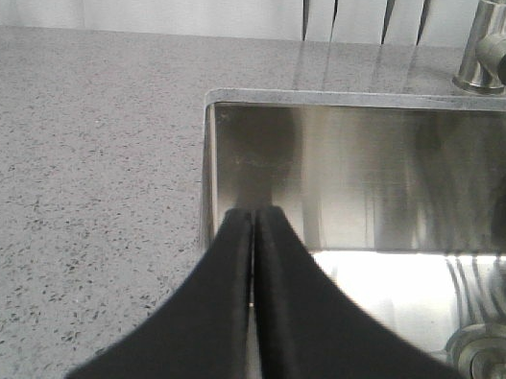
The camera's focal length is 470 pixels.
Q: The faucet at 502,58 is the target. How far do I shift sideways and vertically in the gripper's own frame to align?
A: 23.6 centimeters right / 3.0 centimeters down
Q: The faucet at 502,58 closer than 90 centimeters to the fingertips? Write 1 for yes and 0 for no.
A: 1
